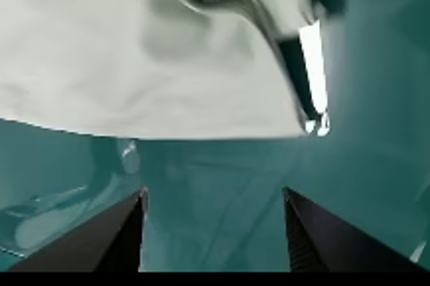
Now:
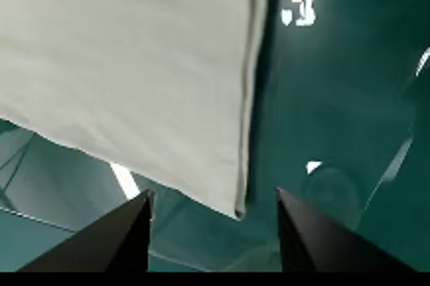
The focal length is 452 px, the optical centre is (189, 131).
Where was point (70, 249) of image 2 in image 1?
on the gripper
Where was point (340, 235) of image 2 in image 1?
on the gripper
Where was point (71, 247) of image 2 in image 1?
on the gripper
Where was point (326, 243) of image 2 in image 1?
on the gripper
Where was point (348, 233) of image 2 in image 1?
on the gripper
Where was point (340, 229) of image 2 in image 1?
on the gripper
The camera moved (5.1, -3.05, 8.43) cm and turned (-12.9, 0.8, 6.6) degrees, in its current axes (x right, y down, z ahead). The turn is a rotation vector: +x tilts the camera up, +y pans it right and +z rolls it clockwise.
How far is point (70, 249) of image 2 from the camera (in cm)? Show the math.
Match in image 1: it moves with the camera, so can't triangulate
Depth ≈ 11.4 cm
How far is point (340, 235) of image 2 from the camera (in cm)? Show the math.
Match in image 1: it moves with the camera, so can't triangulate
Depth ≈ 12.8 cm
